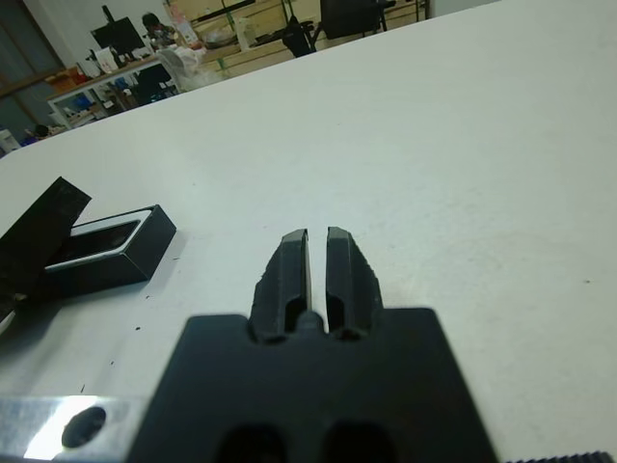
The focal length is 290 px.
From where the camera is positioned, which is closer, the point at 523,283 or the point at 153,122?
the point at 523,283

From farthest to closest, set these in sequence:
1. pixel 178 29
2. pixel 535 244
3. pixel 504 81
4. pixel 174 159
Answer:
1. pixel 178 29
2. pixel 174 159
3. pixel 504 81
4. pixel 535 244

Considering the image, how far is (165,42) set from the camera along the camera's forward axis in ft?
9.962

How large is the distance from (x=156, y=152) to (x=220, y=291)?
295 millimetres

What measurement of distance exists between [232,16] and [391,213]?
3.499 meters

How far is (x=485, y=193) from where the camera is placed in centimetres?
14.9

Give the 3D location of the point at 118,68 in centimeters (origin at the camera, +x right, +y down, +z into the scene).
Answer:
(-219.6, -196.4, 308.3)

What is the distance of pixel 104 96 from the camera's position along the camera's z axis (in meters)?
4.188

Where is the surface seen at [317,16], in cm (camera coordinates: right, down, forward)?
(-0.9, -198.6, 245.1)

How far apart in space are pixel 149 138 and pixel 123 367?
15.46 inches

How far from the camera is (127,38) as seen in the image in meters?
3.168

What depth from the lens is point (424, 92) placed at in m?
0.273

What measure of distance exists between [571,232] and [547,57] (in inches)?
9.85

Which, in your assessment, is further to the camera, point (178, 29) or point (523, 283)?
point (178, 29)

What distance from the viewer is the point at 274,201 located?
0.651 feet

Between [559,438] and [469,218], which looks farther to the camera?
[469,218]

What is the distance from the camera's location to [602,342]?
8.6 cm

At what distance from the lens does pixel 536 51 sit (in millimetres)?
279

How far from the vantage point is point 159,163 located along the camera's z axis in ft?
1.060

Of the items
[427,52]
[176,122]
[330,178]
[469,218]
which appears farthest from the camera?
[176,122]

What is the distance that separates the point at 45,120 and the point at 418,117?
19.949 feet

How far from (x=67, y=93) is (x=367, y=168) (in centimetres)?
423.6

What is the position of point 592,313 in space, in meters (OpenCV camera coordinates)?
(0.091, 0.022, 0.093)
